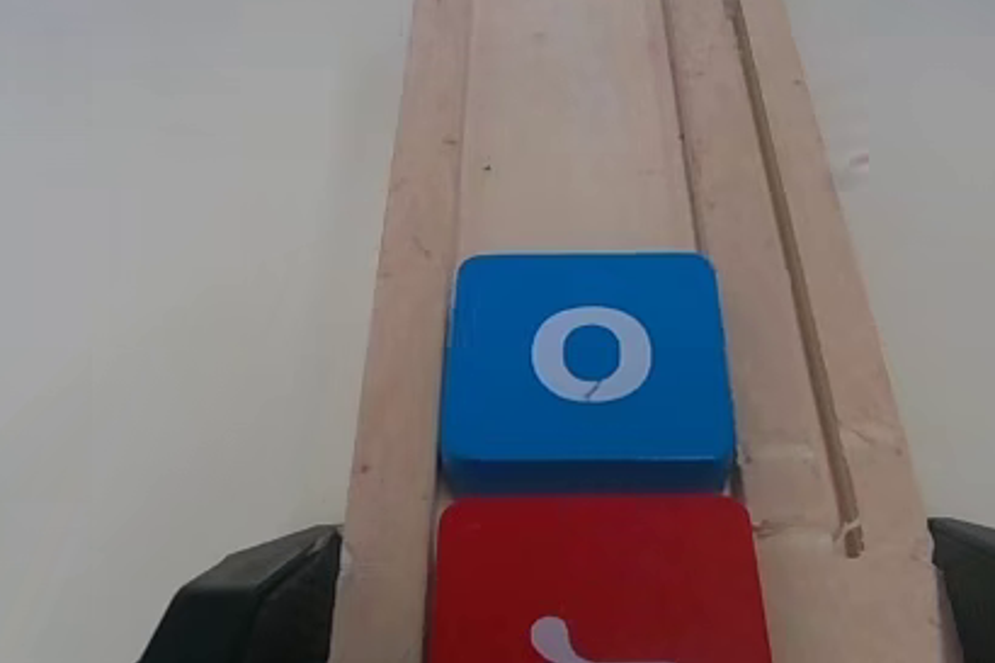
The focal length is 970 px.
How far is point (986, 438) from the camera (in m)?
0.112
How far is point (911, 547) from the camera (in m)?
0.097
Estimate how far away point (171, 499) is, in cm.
11.4
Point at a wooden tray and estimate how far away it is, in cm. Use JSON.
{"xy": [603, 98], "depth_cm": 14.1}
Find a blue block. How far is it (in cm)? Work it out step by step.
Position in the image: (588, 380)
Opposite edges: (444, 374), (725, 371)
Size in the image = sqrt((725 - 444)**2 + (374 - 371)**2) = 281 px
Real size ~ 3.0 cm
Distance = focal length * real size / size in the image = 970 * 3.0 / 281 = 10.4 cm
